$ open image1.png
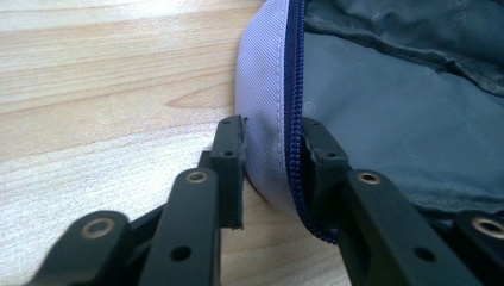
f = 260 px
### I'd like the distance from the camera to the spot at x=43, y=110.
9.5cm

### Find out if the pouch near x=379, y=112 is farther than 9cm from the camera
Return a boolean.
True

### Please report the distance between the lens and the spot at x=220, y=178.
7.5cm

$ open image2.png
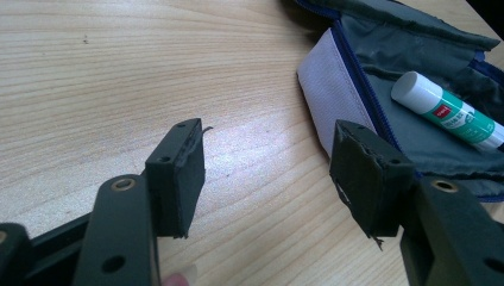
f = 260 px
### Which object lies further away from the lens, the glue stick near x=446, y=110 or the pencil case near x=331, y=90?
The glue stick

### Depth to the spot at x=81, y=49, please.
13.3cm

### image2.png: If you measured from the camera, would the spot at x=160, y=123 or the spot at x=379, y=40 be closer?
The spot at x=160, y=123

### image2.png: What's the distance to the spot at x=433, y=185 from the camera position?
6.9cm

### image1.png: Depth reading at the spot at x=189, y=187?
6.7cm

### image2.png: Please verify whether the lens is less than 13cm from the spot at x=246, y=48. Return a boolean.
False

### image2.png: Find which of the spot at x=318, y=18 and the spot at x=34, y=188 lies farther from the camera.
The spot at x=318, y=18

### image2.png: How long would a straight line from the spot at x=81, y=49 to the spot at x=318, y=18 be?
19.6cm

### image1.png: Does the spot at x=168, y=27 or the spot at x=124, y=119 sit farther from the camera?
The spot at x=168, y=27

